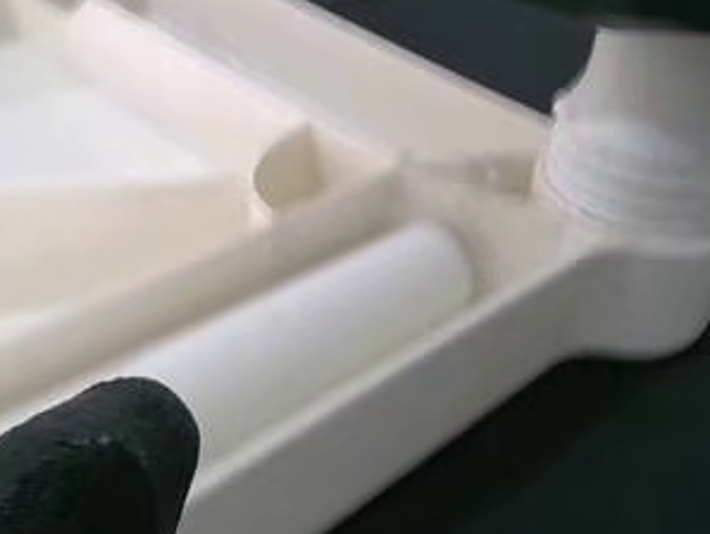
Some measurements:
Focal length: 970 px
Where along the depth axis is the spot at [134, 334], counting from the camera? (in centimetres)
22.4 centimetres, roughly.
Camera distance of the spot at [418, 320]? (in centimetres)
Roughly 22.7 centimetres.
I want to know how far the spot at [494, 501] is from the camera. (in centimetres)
Approximately 21.7 centimetres.
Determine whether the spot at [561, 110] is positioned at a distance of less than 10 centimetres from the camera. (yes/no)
No.
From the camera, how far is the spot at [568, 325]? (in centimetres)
I'd estimate 24.2 centimetres.
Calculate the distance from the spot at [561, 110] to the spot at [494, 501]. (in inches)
roughly 3.9 inches
